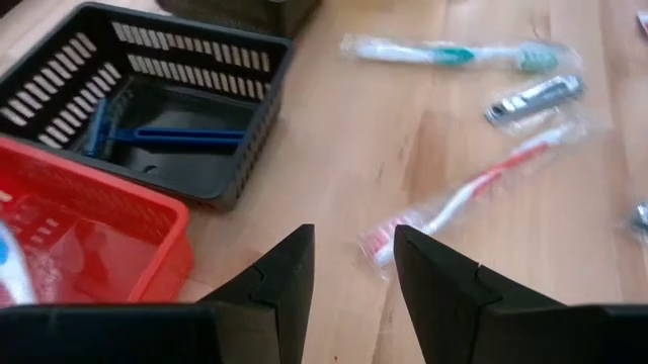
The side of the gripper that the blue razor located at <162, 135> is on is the left.
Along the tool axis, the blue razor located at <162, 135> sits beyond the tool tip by 0.123 m.
